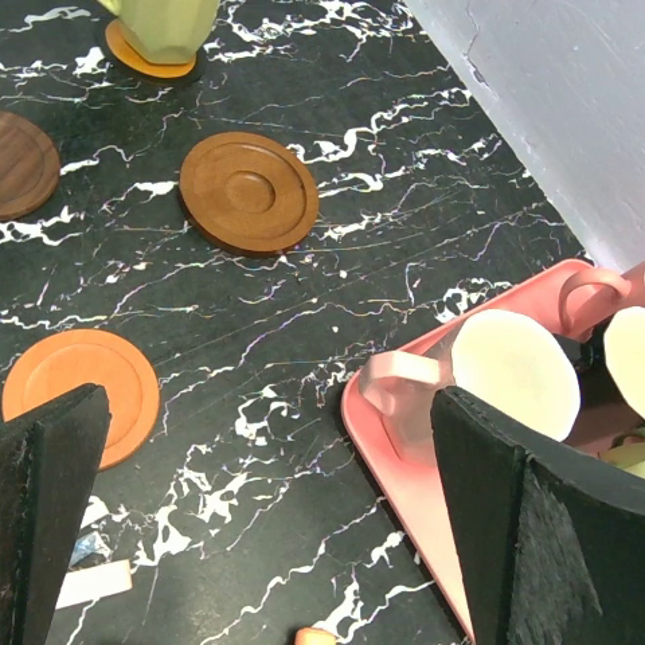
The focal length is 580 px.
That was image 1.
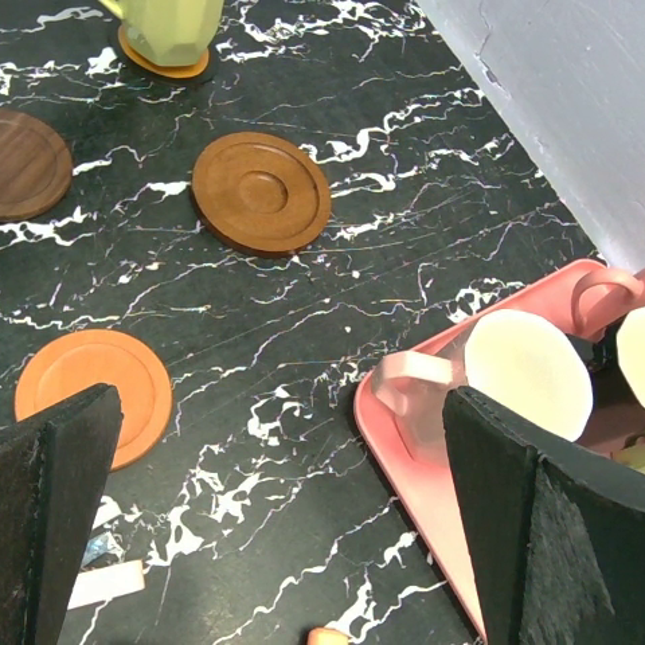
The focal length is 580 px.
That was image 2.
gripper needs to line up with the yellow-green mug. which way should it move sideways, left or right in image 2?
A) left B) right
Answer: A) left
